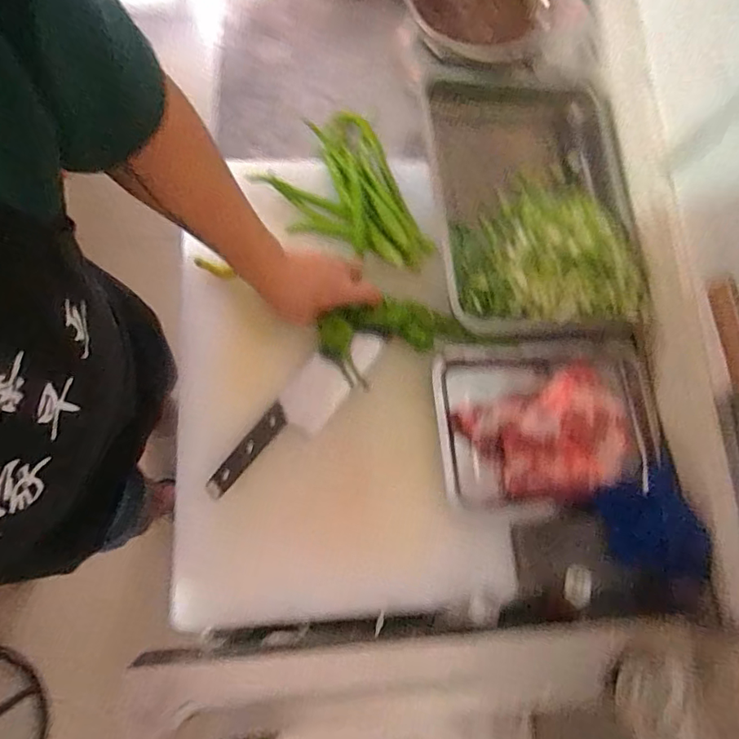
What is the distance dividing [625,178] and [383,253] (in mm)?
374

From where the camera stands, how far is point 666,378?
0.656m

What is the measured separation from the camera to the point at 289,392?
62.1 cm

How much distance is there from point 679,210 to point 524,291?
21.2cm

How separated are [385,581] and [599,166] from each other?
26.22 inches

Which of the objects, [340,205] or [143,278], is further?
[143,278]

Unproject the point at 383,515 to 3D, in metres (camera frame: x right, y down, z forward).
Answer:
(0.017, 0.178, 0.623)

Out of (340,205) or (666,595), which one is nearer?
(666,595)

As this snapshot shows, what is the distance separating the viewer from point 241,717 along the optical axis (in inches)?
20.33

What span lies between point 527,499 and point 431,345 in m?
0.225

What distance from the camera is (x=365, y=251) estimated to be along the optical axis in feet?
2.208

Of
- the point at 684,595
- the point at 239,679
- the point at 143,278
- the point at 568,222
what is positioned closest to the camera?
the point at 239,679

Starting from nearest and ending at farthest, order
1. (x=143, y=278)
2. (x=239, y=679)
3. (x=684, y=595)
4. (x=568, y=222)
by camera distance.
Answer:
1. (x=239, y=679)
2. (x=684, y=595)
3. (x=568, y=222)
4. (x=143, y=278)

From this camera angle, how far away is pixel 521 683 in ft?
1.810

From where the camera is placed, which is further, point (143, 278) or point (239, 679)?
point (143, 278)

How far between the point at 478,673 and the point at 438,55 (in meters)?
0.844

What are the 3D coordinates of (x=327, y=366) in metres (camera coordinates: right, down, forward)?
(-0.053, -0.004, 0.647)

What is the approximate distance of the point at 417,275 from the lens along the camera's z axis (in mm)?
663

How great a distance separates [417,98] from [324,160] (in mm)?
185

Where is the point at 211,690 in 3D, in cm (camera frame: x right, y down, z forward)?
(-15.6, 31.7, 50.2)

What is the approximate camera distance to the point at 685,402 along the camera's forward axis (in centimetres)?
63.3

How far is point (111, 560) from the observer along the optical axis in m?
1.362

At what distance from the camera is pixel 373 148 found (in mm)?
726
